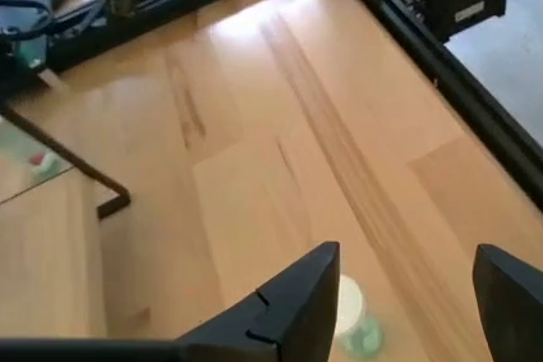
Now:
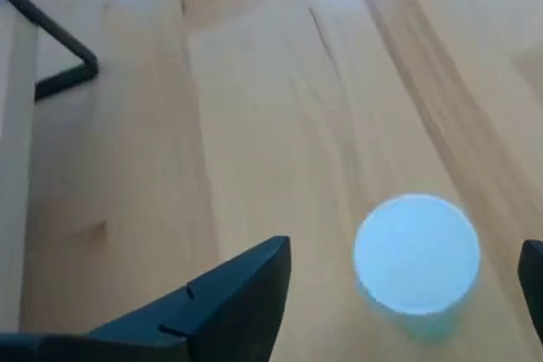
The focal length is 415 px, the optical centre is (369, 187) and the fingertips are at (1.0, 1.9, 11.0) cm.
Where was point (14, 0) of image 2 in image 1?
[80, 166]
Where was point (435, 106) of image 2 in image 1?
[361, 202]
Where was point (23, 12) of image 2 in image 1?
[85, 172]
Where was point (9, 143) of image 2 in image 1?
[90, 266]
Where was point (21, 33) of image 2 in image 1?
[85, 188]
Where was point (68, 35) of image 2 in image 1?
[111, 180]
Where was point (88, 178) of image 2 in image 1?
[133, 278]
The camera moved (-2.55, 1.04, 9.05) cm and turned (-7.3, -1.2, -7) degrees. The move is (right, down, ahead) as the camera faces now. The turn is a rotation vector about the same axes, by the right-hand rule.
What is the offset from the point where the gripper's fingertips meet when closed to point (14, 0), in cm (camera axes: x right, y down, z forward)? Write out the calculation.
In image 1: (80, 166)
Lens distortion: small
Without the rotation = (80, 166) rotated by (7.3, 1.2, 7) degrees = (95, 78)
Parallax in x = 95 − 14 = 81 px
Pixels from centre = 95 − 369 = -274 px
Depth = (focal length × move right − pixels from centre × move ahead) ÷ parallax = (415 × (-2.55) − (-274) × 9.05) ÷ 81 = (-1058.25 − (-2479.7)) ÷ 81 = 1421.45 ÷ 81 = 17.5 cm
Right of the camera ≈ -15.1 cm
Down from the camera ≈ -8.0 cm
Offset = (right, down, depth) − fingertips = (-15.1, -8.0, 17.5) − (1.0, 1.9, 11.0) = (-16.1, -9.9, 6.5) cm
Between the fingers? no
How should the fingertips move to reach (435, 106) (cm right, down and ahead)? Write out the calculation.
In image 1: (361, 202)
Lens distortion: small
Without the rotation = (361, 202) rotated by (7.3, 1.2, 7) degrees = (371, 149)
Parallax in x = 371 − 435 = -64 px
Pixels from centre = 371 − 369 = 2 px
Depth = (focal length × move right − pixels from centre × move ahead) ÷ parallax = (415 × (-2.55) − 2 × 9.05) ÷ (-64) = (-1058.25 − 18.1) ÷ (-64) = -1076.35 ÷ (-64) = 16.8 cm
Right of the camera = (x − centre x) × depth ÷ focal length = (435 − 369) × 16.8 ÷ 415 = 2.7 cm
Down from the camera = (y − centre y) × depth ÷ focal length = (106 − 187) × 16.8 ÷ 415 = -3.3 cm
Offset = (right, down, depth) − fingertips = (2.7, -3.3, 16.8) − (1.0, 1.9, 11.0) = (1.7, -5.2, 5.8) cm
Between the fingers? no
